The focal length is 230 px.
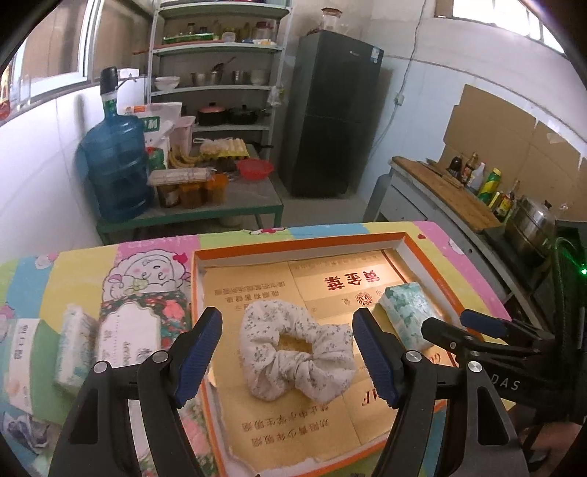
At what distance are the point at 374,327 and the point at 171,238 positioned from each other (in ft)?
0.913

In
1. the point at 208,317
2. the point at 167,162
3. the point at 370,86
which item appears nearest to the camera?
the point at 208,317

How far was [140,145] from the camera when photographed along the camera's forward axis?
63.1 centimetres

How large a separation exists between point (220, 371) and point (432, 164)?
1.434 m

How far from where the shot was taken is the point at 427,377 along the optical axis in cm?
6.0

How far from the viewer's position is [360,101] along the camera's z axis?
1479mm

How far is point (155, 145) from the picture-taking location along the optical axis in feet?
2.903

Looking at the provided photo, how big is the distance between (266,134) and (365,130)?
2.806 feet

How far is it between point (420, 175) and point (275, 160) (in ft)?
5.060

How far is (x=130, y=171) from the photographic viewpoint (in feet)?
2.096

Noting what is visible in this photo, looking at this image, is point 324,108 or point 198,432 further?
point 324,108

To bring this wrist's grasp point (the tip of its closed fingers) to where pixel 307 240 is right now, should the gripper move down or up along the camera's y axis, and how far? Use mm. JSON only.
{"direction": "up", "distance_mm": 47}

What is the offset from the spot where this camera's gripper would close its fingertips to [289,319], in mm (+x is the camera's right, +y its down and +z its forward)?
(0, 26, 66)

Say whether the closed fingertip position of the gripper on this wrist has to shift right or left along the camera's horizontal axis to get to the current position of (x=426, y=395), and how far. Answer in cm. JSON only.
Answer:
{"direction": "right", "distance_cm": 4.5}

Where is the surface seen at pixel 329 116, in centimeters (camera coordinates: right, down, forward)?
(30.8, -105.0, 152.4)

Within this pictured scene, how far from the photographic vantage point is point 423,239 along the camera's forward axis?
1.228 ft

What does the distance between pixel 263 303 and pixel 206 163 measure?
109.6cm

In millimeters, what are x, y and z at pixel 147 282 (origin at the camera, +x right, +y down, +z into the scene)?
(-163, 36, 221)

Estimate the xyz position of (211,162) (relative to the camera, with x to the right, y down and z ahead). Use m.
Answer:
(-0.416, -0.474, 1.092)

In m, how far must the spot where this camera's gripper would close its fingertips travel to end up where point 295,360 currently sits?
0.054

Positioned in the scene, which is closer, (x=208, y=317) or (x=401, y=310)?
(x=208, y=317)

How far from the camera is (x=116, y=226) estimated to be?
71.2cm

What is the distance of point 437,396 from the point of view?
0.061m

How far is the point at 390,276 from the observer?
0.283 metres

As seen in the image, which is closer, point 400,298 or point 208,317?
point 208,317

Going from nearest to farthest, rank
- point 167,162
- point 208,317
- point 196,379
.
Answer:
point 196,379, point 208,317, point 167,162

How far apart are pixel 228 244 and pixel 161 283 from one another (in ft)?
0.335
